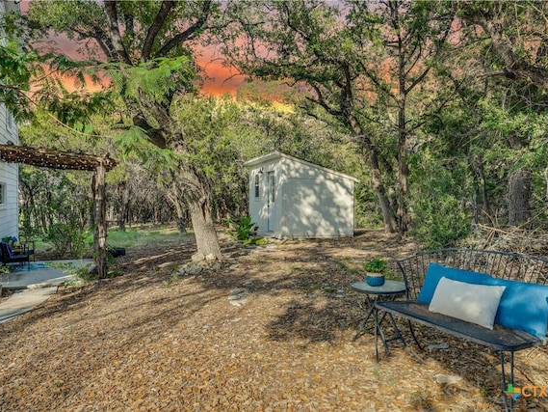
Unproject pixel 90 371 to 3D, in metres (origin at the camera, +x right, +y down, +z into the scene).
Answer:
(-1.71, 1.54, 3.63)

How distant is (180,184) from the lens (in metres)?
8.59

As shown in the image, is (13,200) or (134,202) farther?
(134,202)

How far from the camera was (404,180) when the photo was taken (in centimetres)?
1276

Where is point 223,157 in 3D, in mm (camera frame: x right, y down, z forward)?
(-2403, -2312, 18669)

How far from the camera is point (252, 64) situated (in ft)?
40.9

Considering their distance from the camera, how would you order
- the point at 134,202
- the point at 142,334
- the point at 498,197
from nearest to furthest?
the point at 142,334
the point at 498,197
the point at 134,202

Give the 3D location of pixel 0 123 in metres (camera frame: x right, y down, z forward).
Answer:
(-6.67, -2.00, 9.54)

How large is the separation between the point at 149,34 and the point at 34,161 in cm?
393

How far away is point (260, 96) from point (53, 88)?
13061mm

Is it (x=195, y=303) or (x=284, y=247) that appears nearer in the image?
(x=195, y=303)

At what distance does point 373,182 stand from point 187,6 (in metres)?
8.24

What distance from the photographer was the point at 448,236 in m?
6.91

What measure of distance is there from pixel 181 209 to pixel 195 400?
13.9 meters

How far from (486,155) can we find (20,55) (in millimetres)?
7022

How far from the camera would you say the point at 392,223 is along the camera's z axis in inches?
570

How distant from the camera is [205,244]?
8823mm

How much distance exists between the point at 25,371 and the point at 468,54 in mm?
8481

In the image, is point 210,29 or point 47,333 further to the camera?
point 210,29

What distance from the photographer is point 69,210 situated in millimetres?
15137

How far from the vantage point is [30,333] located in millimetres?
4945

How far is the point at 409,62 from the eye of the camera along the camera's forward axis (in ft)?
41.6

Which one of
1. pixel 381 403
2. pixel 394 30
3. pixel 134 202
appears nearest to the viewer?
pixel 381 403
